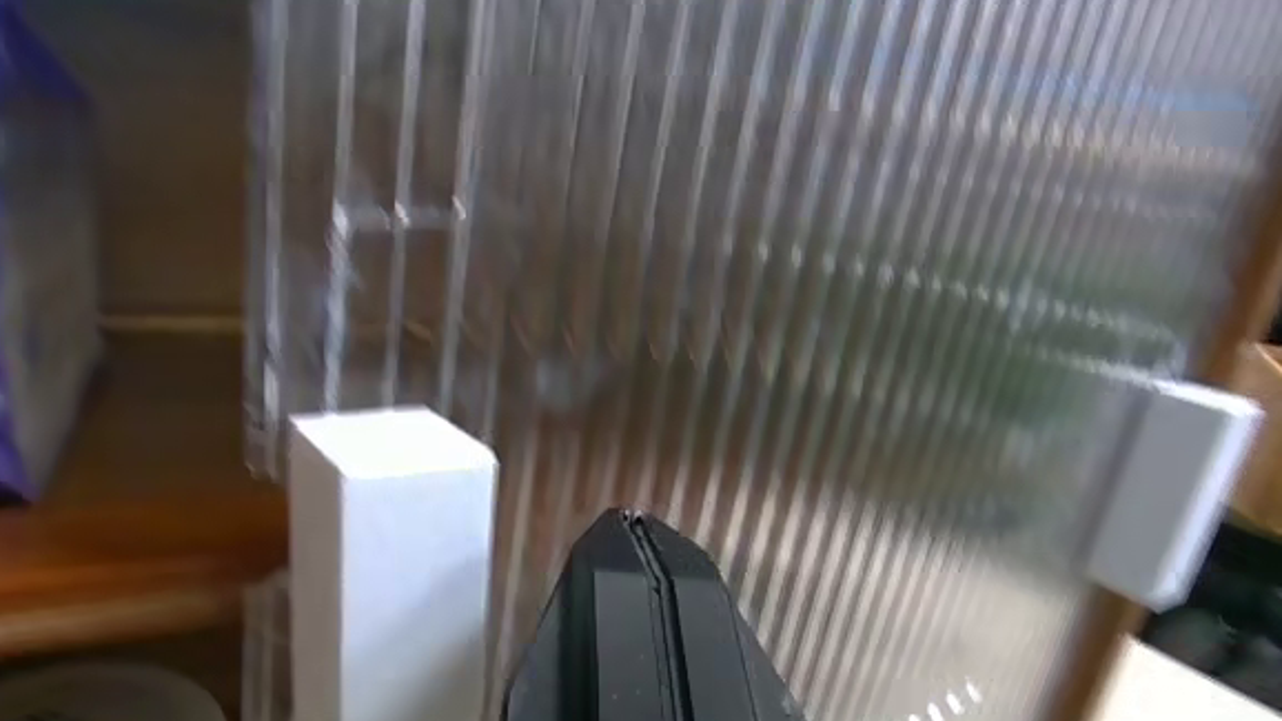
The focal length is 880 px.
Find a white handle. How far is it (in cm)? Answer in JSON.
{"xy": [389, 624], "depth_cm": 8.7}
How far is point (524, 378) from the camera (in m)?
0.132
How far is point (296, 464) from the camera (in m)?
0.093
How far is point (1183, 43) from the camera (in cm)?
18.8
